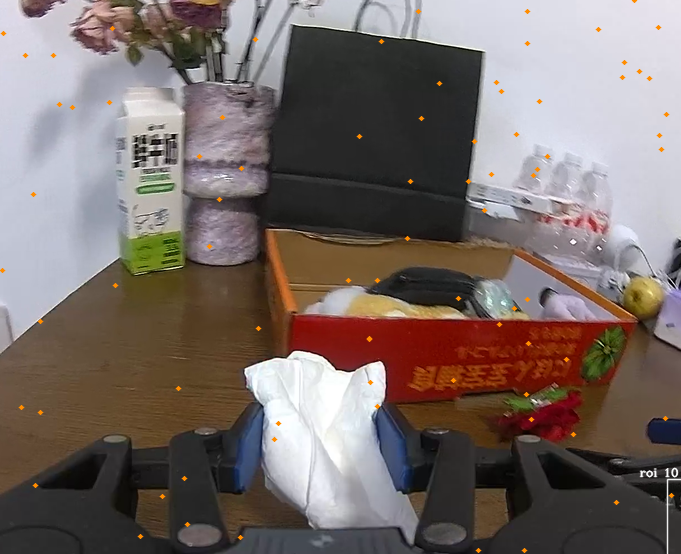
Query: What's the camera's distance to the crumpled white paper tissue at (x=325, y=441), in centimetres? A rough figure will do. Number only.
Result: 13
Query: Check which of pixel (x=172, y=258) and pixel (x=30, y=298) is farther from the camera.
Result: pixel (x=30, y=298)
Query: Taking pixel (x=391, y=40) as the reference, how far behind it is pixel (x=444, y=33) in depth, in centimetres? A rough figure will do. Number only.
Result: 9
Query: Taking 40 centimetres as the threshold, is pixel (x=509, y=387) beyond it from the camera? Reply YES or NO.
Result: NO
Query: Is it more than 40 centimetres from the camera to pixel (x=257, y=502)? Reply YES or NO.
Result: NO
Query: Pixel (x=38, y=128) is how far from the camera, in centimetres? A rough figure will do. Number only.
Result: 56
